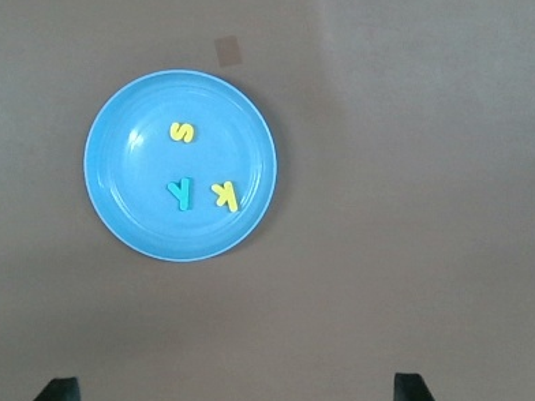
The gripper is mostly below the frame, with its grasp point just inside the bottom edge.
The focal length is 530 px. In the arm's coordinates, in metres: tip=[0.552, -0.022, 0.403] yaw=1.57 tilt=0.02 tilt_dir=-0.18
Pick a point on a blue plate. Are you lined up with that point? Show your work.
Blue plate: at (152, 167)
Going straight down, the gripper lands at: (264, 206)
Error right in the image ~ -0.119 m
Error up in the image ~ 0.043 m
Image right, in the arm's axes = (cos(yaw), sin(yaw)) = (cos(1.57), sin(1.57)) = (0.001, 1.000)
Image up, in the arm's axes = (-sin(yaw), cos(yaw)) = (-1.000, 0.001)
Move = error right * image right + error up * image up = -0.119 * (0.001, 1.000) + 0.043 * (-1.000, 0.001) = (-0.043, -0.119) m
Target = tip + move = (0.552, -0.022) + (-0.043, -0.119) = (0.509, -0.141) m
Distance to move = sqrt((-0.043)**2 + (-0.119)**2) = 0.127 m
Lined up (within 0.02 m)? 0.127 >= 0.02, so no
